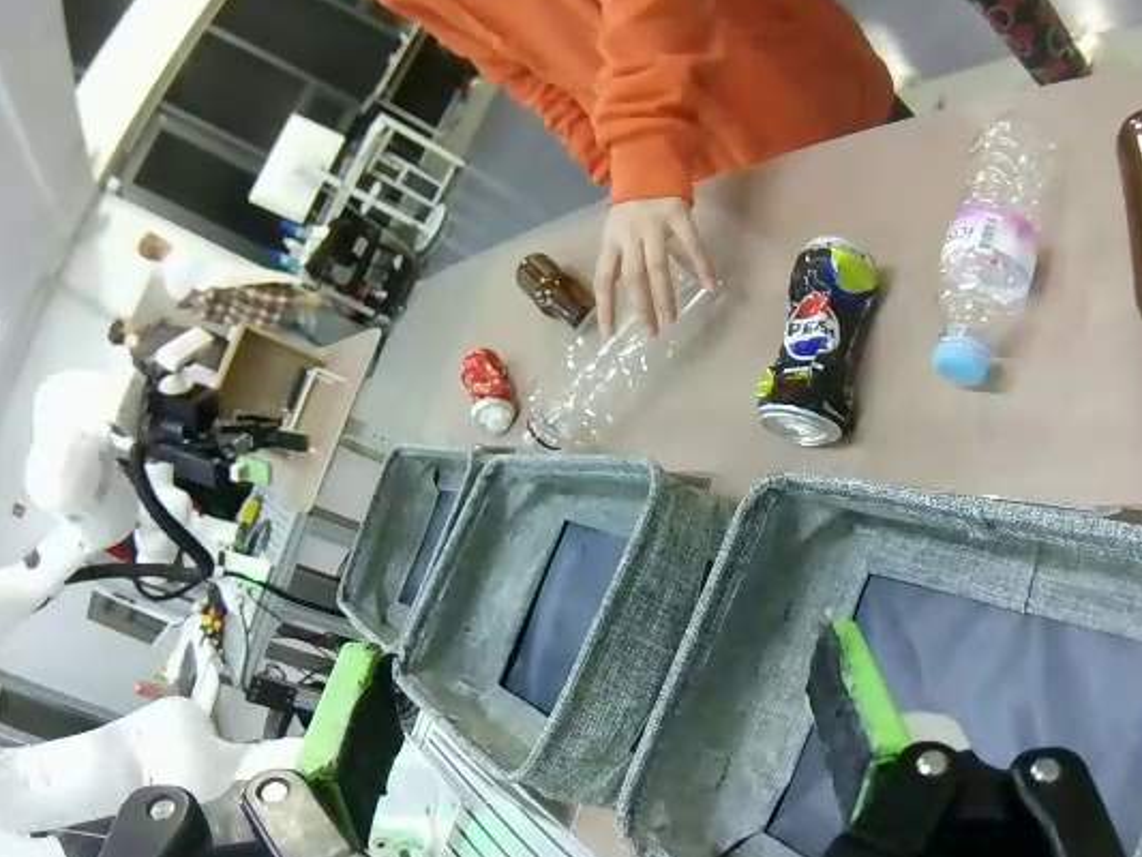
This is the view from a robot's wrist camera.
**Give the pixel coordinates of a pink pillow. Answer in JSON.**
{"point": null}

**Where in the image do you see the dark can, and how far from the camera (in cm)? Answer in JSON.**
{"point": [819, 341], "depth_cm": 46.6}

